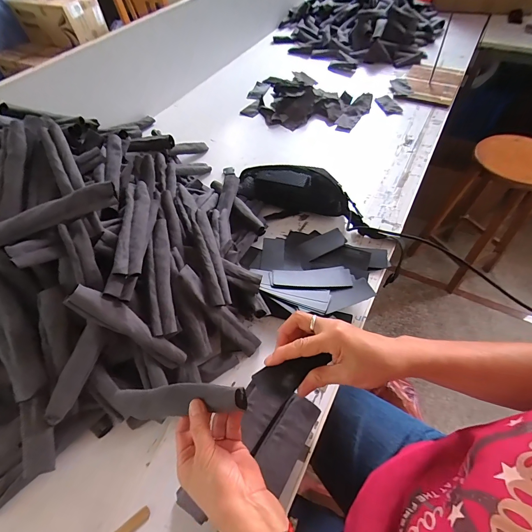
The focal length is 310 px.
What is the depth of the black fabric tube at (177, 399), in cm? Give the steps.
Opposite edges: (112, 406), (245, 393)
Real size ≈ 16.1 cm
Size in pixels = sqrt((245 - 112)^2 + (406 - 393)^2) = 134 px
Distance = focal length * real size / size in pixels = 310 * 16.1 / 134 = 37.2 cm
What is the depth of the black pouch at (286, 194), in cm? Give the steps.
Opposite edges: (239, 182), (348, 196)
Real size ≈ 26.5 cm
Size in pixels = sqrt((348 - 239)^2 + (196 - 182)^2) = 110 px
Distance = focal length * real size / size in pixels = 310 * 26.5 / 110 = 74.7 cm
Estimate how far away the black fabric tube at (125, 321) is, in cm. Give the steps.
Opposite edges: (72, 292), (186, 359)
Real size ≈ 18.9 cm
Size in pixels = sqrt((186 - 72)^2 + (359 - 292)^2) = 132 px
Distance = focal length * real size / size in pixels = 310 * 18.9 / 132 = 44.4 cm
